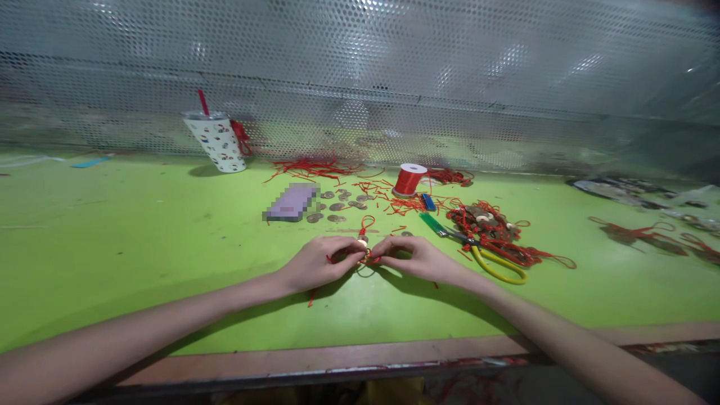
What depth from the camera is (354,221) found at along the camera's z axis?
14.95 inches

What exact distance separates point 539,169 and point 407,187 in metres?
0.745

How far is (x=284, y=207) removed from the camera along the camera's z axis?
39.2 centimetres

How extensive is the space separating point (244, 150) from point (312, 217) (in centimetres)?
34.7

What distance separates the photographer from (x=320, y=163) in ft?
1.993

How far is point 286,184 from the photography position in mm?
477

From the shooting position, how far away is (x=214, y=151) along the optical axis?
440mm

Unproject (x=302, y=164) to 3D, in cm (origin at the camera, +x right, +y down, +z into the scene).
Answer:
(-19.8, -16.2, 58.2)

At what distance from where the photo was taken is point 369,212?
414 mm

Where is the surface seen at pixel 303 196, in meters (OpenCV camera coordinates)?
(-0.143, -0.016, 0.428)

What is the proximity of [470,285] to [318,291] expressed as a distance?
7.70 inches

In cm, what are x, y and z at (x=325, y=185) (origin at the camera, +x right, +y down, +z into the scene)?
(-10.4, -6.0, 49.4)

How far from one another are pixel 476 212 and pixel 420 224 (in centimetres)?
13.7

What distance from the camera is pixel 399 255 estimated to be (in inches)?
12.16

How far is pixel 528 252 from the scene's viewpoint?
0.344 m

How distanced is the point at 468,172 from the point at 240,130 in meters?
0.770

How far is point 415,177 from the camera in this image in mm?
456

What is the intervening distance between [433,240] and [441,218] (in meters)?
0.092
